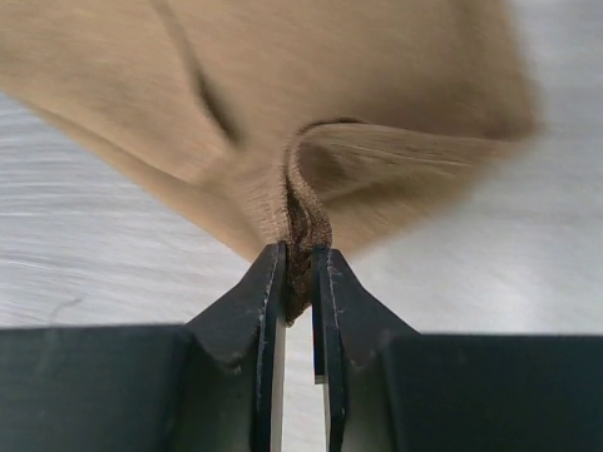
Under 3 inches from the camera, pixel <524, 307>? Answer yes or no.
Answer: no
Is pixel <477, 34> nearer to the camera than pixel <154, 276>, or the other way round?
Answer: pixel <477, 34>
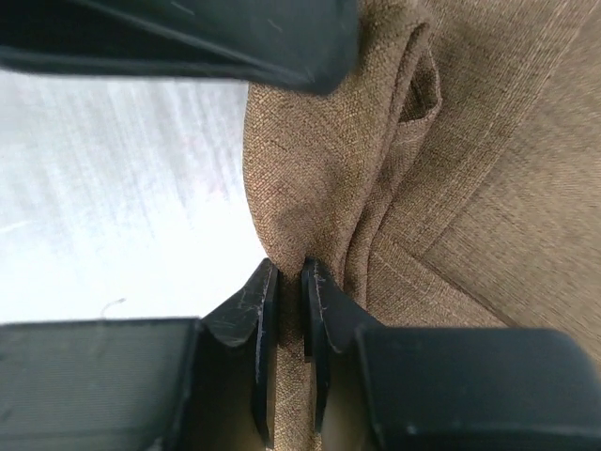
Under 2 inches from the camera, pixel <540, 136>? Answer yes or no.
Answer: no
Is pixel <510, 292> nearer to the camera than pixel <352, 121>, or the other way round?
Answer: pixel <352, 121>
